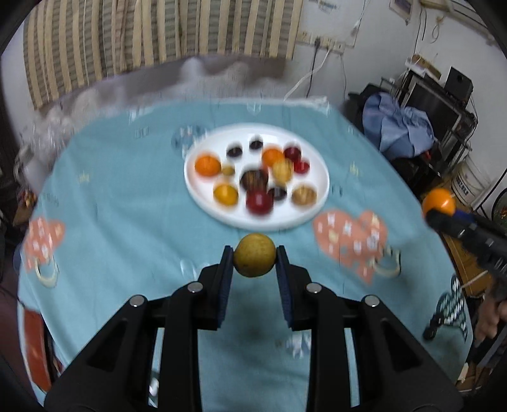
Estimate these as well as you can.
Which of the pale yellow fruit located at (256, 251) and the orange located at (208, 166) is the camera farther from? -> The orange.
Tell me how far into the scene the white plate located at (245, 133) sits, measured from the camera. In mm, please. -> 404 millimetres.
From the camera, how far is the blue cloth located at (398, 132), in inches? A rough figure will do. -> 30 inches.
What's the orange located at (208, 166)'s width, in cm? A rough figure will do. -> 4 centimetres.
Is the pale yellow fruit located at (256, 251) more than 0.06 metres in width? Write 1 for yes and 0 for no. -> 0
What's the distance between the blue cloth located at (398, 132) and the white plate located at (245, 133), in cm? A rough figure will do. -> 88 centimetres.
